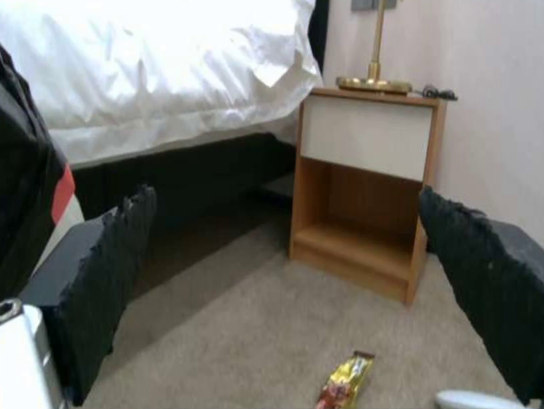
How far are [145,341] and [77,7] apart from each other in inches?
20.43

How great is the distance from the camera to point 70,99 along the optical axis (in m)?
0.460

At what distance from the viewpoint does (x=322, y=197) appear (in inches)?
48.65

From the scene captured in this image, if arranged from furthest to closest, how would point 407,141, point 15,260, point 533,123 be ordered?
point 533,123 → point 407,141 → point 15,260

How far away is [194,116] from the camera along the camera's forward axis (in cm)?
66.7

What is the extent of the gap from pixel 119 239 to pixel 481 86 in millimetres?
1270

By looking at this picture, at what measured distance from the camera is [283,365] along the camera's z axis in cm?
70.0

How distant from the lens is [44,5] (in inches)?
16.75

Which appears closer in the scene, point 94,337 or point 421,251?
point 94,337

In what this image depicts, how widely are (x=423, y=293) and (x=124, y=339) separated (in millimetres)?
833

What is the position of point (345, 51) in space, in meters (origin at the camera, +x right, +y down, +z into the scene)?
(0.295, -0.458, 1.296)

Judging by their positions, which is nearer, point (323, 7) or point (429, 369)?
point (429, 369)

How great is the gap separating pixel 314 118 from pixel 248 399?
62.0 centimetres

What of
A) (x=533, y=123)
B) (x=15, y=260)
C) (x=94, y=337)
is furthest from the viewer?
(x=533, y=123)

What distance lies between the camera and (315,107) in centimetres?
97.4

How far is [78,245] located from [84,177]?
1.810 ft

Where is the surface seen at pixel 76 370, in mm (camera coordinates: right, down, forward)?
(-45, 28, 72)

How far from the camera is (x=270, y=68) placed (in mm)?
823

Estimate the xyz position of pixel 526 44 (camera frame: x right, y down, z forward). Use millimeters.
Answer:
(787, -372, 1014)

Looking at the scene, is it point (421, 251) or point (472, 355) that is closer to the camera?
point (472, 355)

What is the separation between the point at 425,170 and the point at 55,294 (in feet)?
2.941

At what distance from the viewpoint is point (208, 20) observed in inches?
29.37

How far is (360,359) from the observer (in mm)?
672
